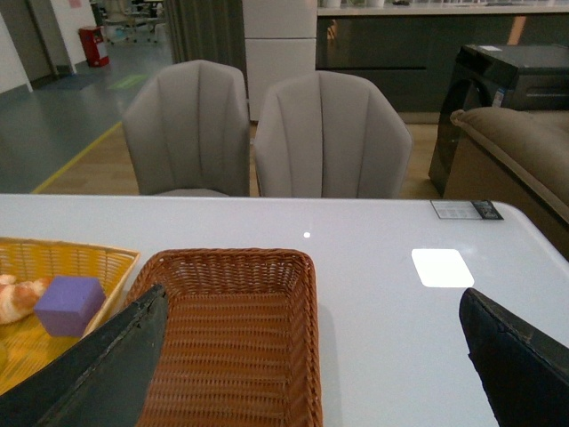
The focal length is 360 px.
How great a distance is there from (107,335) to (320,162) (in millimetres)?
1018

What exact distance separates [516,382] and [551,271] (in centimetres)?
68.9

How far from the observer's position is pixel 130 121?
3.827ft

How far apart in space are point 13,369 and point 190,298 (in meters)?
0.23

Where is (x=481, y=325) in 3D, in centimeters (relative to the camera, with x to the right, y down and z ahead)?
(5.0, 2.7, 8.9)

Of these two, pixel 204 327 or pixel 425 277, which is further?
pixel 425 277

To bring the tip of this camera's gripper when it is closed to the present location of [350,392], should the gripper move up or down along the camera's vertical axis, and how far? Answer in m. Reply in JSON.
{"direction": "down", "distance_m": 0.185}

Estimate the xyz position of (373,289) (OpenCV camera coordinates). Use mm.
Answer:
(141, 114, 562)

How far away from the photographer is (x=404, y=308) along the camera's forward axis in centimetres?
53.3

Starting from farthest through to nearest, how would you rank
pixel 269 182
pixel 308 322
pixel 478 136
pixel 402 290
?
pixel 478 136 > pixel 269 182 > pixel 402 290 > pixel 308 322

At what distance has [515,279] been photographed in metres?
0.60

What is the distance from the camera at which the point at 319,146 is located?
1.05 meters

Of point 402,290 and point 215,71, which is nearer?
point 402,290

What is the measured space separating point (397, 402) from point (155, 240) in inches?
19.13

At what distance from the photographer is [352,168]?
107.4 centimetres

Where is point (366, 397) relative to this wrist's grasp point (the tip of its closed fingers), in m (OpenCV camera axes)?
(0.089, 0.189, 0.314)

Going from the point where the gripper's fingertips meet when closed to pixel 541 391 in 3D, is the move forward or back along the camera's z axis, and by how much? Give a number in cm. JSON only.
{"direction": "back", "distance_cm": 2.9}

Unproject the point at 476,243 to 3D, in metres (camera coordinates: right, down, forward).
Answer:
(0.377, 0.050, 0.690)

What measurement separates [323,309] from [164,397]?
0.24 metres

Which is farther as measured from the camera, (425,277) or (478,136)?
(478,136)

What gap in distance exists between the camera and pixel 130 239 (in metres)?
0.67

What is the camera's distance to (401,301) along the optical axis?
1.790 feet

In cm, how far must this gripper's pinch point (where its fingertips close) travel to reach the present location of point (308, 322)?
33.5

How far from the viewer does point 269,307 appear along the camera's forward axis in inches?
19.92

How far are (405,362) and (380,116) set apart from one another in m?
0.74

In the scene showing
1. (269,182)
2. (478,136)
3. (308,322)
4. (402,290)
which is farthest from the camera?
(478,136)

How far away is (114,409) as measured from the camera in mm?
75
